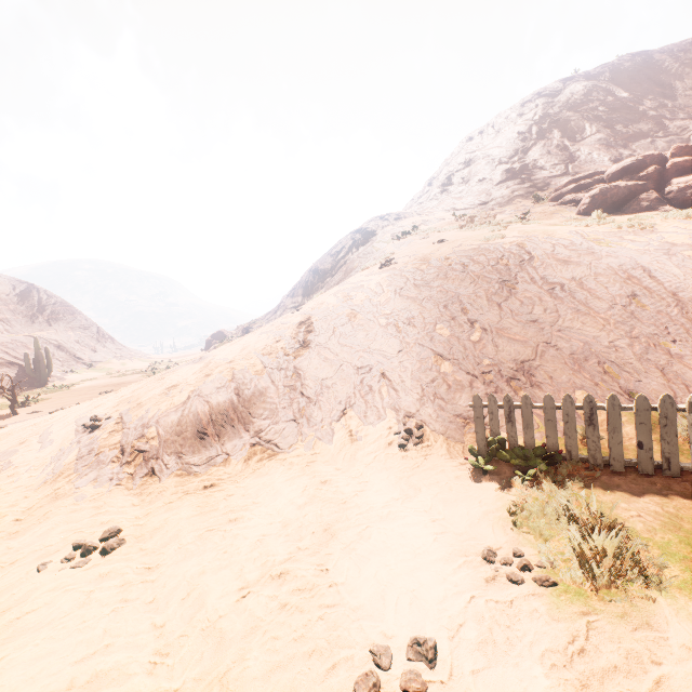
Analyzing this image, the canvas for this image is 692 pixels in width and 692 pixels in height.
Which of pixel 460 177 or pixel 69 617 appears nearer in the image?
pixel 69 617

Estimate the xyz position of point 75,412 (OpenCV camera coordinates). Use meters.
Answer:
(-6.63, 1.63, 8.47)

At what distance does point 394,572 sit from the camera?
322 centimetres

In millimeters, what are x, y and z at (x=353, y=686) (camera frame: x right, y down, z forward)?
(46, 2219, 2258)

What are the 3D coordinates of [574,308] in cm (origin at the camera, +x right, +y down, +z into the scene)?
(526, -86, 796)

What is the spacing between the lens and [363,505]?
177 inches

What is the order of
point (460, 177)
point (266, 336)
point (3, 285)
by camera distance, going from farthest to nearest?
point (3, 285) → point (460, 177) → point (266, 336)

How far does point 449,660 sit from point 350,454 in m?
3.75

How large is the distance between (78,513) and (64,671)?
10.1ft

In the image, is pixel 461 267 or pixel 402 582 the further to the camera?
pixel 461 267

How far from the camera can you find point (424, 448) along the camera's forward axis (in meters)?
5.87

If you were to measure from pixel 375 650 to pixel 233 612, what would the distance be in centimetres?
134

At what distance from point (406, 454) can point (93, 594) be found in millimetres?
4248

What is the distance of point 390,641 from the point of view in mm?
2568

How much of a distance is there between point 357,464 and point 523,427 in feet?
8.61

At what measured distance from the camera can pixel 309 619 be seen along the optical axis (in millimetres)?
2822

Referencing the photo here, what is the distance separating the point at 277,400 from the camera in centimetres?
752

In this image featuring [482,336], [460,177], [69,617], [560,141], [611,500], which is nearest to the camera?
[69,617]

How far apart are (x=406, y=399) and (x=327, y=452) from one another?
1.88 metres

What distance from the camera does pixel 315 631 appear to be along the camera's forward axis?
8.88 ft

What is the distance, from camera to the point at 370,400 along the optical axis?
708 centimetres

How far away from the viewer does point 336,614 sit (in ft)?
9.36

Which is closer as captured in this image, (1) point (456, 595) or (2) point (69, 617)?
(1) point (456, 595)
